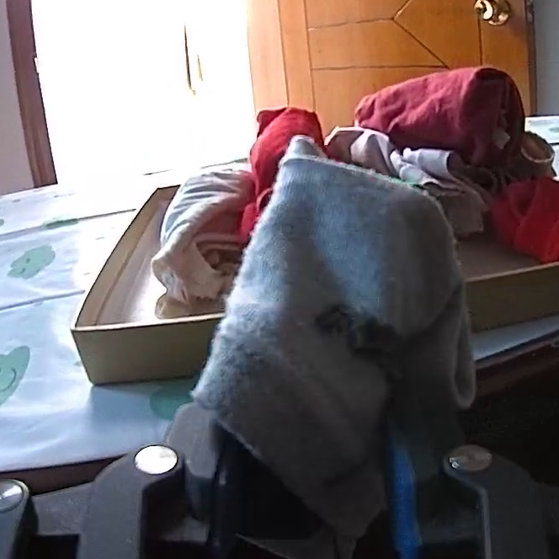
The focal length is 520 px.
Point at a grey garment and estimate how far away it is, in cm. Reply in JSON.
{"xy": [344, 308], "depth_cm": 9.4}
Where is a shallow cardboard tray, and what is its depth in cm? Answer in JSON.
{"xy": [119, 338], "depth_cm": 21.1}
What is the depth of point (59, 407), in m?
0.202
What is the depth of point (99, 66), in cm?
222.8
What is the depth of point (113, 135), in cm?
235.2
